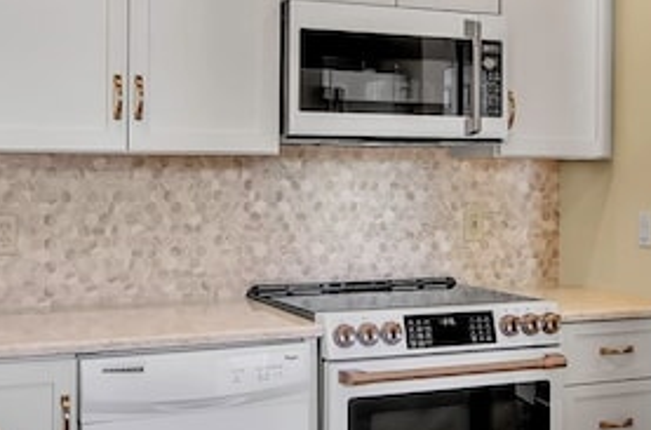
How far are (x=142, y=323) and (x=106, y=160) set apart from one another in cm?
58

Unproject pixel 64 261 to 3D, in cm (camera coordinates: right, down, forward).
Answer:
(-78, 14, 288)

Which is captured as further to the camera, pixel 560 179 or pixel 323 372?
pixel 560 179

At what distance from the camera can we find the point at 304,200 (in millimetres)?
3206

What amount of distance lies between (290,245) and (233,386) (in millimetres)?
777

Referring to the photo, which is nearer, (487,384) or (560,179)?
(487,384)

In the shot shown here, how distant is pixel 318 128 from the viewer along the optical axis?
2845 mm

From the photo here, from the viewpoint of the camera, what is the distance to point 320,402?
263cm

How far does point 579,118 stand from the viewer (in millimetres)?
3296

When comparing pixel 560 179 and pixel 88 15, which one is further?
pixel 560 179

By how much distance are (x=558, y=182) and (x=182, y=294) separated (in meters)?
1.51

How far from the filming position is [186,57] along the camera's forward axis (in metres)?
2.74

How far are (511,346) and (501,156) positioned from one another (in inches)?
28.8

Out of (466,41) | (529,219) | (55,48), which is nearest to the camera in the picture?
(55,48)

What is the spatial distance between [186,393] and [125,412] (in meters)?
0.16

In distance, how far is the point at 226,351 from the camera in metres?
2.50

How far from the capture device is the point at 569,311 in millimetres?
3008

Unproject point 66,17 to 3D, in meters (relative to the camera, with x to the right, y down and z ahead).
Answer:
(-0.71, -0.54, 2.58)

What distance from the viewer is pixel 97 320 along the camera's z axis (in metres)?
2.64

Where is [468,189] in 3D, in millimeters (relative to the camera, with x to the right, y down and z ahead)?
(514, -96, 3476)

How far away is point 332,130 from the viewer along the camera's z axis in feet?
9.40

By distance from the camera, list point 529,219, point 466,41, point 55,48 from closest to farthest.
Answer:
1. point 55,48
2. point 466,41
3. point 529,219

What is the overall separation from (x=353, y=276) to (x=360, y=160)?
1.29 ft
